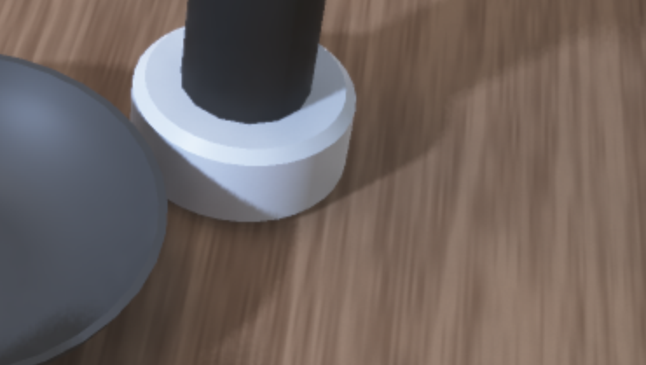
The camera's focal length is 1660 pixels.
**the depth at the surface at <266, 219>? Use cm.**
58.4 cm

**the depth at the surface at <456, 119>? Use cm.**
64.4 cm

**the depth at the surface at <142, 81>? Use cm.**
58.4 cm

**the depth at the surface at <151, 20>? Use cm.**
66.4 cm

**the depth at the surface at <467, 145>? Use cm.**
63.4 cm

